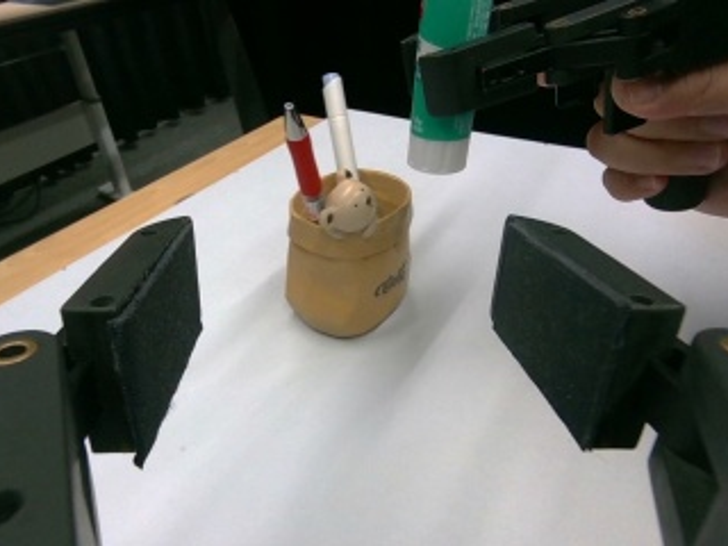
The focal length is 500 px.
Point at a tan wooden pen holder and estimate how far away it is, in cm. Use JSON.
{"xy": [349, 269], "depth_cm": 27.9}
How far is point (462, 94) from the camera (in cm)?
17.7
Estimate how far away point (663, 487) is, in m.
0.076
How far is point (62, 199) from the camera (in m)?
2.008
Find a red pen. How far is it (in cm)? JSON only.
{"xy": [299, 139], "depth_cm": 22.5}
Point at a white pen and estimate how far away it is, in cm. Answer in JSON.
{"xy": [335, 103], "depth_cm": 31.1}
